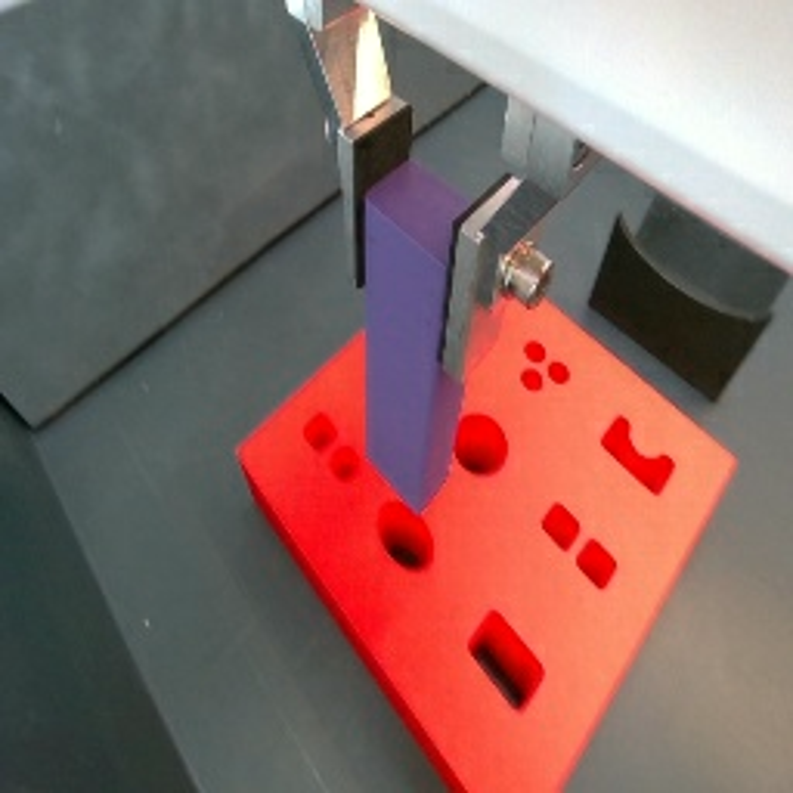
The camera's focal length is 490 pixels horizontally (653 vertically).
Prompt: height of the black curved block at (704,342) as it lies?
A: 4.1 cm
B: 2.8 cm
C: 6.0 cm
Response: C

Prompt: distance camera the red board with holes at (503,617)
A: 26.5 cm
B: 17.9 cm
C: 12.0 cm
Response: A

